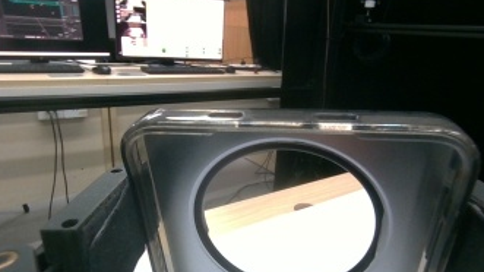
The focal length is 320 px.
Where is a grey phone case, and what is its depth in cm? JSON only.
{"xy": [407, 152], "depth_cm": 6.9}
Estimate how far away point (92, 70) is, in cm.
144.7
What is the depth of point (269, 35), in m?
2.228
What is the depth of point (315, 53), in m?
1.508
